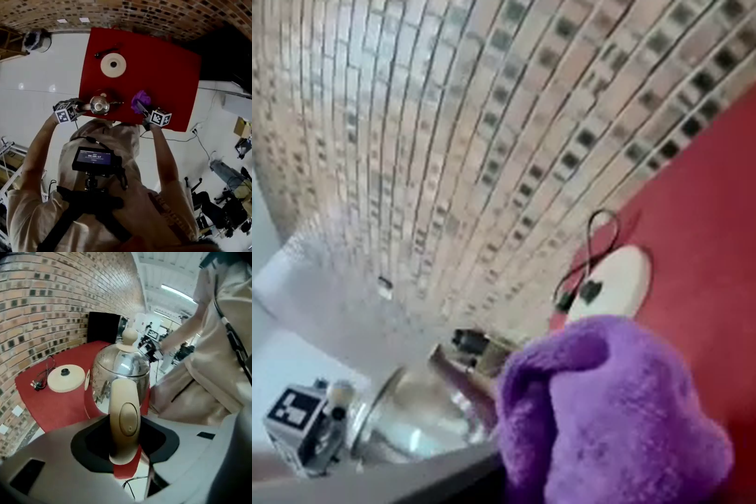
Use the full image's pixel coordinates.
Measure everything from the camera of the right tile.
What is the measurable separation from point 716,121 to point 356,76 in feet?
3.237

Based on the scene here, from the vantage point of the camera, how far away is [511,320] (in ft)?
4.849

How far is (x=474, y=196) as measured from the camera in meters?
0.982

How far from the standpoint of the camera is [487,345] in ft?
5.349

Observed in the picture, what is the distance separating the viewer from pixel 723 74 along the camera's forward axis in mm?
438

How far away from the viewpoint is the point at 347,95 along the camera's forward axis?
34.97 inches

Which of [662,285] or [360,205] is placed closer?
[662,285]

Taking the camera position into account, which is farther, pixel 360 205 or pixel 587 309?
pixel 360 205

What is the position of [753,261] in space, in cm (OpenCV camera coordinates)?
(17.7, 0.0, 15.3)

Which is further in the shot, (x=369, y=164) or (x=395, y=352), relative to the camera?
(x=395, y=352)

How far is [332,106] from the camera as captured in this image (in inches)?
37.29

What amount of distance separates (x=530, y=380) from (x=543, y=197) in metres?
0.822

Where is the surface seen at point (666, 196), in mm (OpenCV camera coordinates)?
(224, -86, 356)

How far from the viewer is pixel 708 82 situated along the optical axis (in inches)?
18.25

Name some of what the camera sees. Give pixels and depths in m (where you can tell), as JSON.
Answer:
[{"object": "kettle", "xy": [407, 408]}, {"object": "cloth", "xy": [602, 449], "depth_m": 0.059}]

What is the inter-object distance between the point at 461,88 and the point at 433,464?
83.7 cm

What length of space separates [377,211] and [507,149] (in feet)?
2.435

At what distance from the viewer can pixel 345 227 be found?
148.6 centimetres
